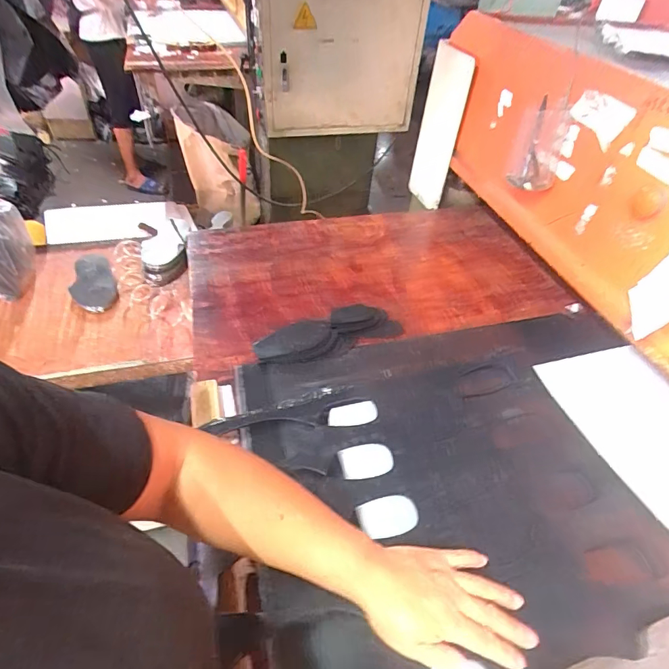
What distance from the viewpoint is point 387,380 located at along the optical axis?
1.873ft

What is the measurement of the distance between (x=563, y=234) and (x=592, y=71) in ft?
0.74

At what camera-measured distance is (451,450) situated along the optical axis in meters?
0.51

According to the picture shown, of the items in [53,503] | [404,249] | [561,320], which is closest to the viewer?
[53,503]

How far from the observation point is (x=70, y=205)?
245.9cm

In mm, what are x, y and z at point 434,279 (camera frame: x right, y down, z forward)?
(189, -104, 818)

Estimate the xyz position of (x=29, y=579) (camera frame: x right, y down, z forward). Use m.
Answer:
(-0.129, 0.104, 0.183)

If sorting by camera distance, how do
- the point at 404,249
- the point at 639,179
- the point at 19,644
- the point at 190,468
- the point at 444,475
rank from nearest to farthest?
the point at 19,644, the point at 190,468, the point at 444,475, the point at 639,179, the point at 404,249

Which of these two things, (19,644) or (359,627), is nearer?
(19,644)

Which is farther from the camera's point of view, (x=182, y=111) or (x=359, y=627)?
(x=182, y=111)

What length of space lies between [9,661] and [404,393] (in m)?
0.45

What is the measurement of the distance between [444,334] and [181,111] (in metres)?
2.07

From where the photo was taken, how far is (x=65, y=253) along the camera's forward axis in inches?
45.43

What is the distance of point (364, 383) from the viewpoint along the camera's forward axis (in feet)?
1.89

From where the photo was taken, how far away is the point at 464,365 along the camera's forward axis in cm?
59.6

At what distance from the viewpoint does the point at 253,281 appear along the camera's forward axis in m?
0.78

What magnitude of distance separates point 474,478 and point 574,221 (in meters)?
0.45

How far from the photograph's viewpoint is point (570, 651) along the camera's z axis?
1.203ft

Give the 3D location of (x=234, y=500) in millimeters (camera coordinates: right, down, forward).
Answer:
(-81, 133, 347)

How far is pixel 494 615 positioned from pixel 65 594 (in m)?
0.34

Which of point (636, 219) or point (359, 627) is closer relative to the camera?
point (359, 627)

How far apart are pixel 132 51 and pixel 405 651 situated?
2464 millimetres

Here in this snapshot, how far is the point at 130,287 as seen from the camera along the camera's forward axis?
1.06 meters
